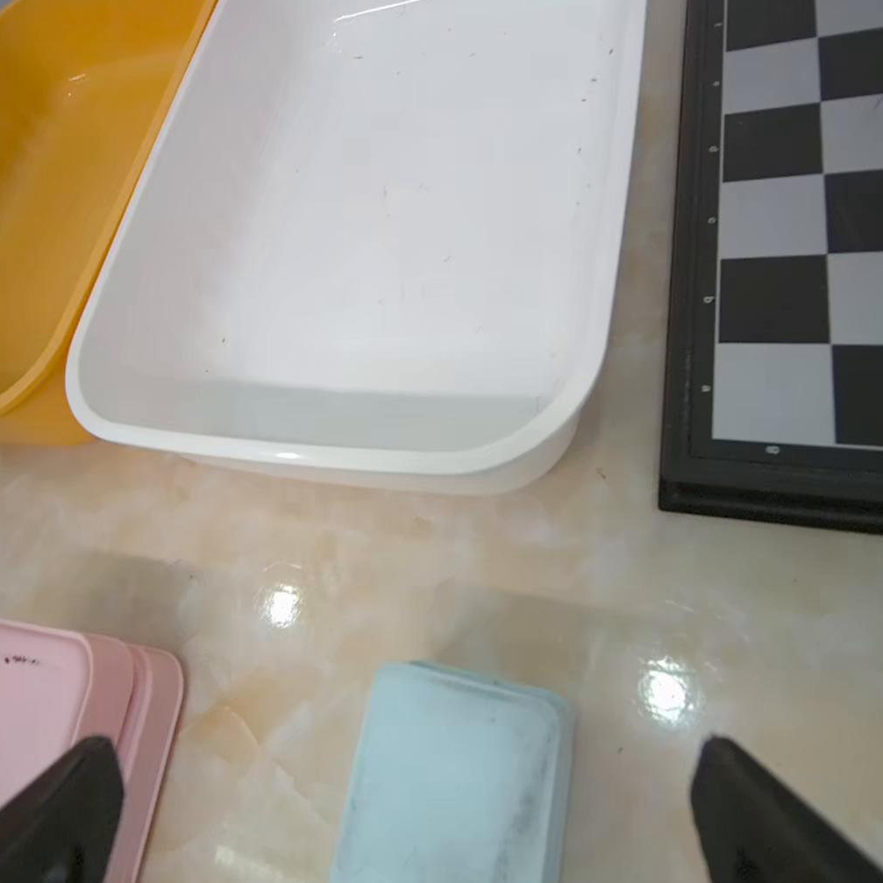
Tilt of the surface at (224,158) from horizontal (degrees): 79
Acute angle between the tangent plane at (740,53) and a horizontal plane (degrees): 1
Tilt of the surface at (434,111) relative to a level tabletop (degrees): 1
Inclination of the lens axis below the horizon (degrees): 61
